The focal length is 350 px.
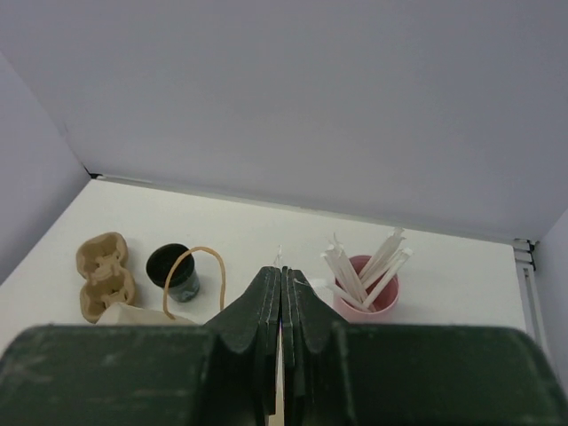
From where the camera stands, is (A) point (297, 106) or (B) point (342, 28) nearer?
(B) point (342, 28)

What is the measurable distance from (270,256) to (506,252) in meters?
0.507

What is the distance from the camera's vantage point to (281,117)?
2.237 feet

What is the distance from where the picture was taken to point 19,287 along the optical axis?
2.582ft

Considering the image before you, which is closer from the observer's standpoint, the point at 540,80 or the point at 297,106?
the point at 540,80

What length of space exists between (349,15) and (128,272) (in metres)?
0.627

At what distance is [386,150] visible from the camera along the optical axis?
0.670 m

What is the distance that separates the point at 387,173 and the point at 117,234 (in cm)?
60.7

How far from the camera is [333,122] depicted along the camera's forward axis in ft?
2.153

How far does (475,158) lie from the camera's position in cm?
62.5

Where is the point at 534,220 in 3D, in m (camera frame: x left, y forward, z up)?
(-0.508, 0.695, -0.018)

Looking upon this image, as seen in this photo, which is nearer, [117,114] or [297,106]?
[297,106]

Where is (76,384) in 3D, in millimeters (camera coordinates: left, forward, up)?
(18, 29, -15)

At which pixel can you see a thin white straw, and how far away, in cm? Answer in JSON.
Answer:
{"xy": [279, 256], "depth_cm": 78.2}

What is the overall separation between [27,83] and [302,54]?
690 millimetres

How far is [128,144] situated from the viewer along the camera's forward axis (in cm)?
88.9

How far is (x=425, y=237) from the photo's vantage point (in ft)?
2.565

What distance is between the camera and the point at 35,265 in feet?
2.699
